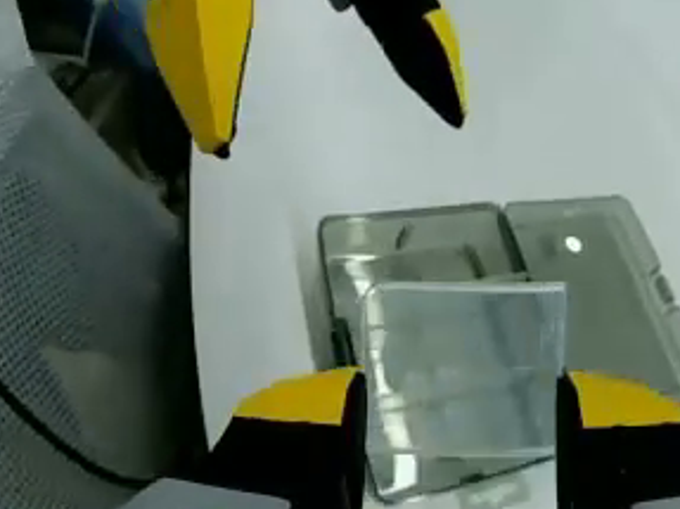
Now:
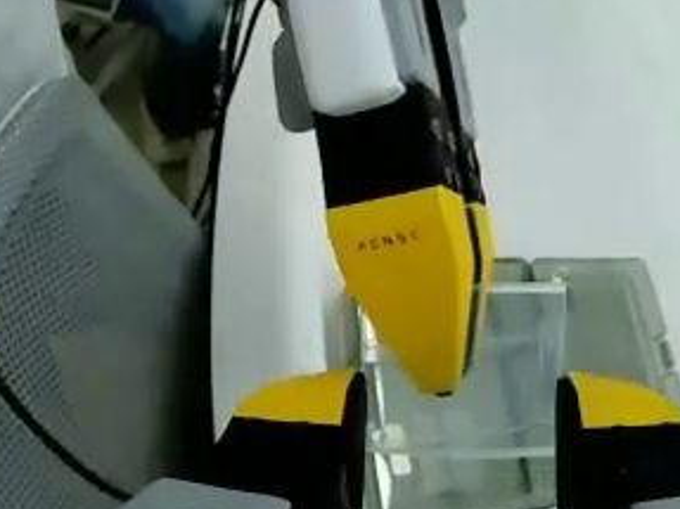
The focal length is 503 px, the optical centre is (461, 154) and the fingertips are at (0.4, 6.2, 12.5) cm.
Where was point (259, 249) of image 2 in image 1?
[234, 230]
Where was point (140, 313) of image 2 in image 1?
[118, 294]
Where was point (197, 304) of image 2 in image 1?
[177, 286]
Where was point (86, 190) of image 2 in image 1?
[56, 171]
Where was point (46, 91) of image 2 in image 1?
[11, 80]
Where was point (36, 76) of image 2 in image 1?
[2, 70]
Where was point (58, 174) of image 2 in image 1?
[26, 154]
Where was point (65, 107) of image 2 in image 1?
[29, 93]
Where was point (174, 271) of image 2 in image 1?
[150, 256]
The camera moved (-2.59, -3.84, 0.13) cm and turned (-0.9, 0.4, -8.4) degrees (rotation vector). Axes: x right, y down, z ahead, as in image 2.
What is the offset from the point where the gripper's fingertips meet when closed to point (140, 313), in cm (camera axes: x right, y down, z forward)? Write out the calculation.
Same point in image 1: (118, 294)
Lens distortion: too large to triangulate
Estimated depth ~ 21.2 cm
Right of the camera ~ -16.5 cm
Down from the camera ~ 8.2 cm
Offset = (right, down, depth) - fingertips = (-16.5, 8.2, 21.2) - (0.4, 6.2, 12.5) = (-16.9, 2.0, 8.7) cm
Is that point where the fingertips would close? no
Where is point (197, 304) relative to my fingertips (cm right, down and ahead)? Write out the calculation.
Same point in image 1: (177, 286)
Lens distortion: too large to triangulate
Estimated depth ~ 27.3 cm
Right of the camera ~ -16.4 cm
Down from the camera ~ 9.4 cm
Offset = (right, down, depth) - fingertips = (-16.4, 9.4, 27.3) - (0.4, 6.2, 12.5) = (-16.8, 3.2, 14.8) cm
Is that point where the fingertips would close? no
